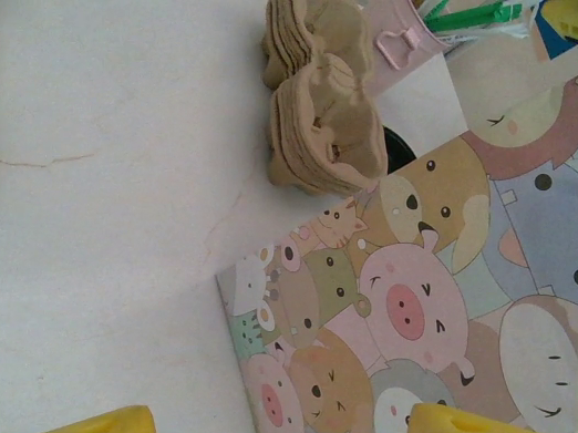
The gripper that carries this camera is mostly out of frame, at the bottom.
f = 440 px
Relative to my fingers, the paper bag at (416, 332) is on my right.
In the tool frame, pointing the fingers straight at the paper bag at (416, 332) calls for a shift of 6.3 cm right and 4.3 cm down.
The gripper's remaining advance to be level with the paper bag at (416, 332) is 9.8 cm.
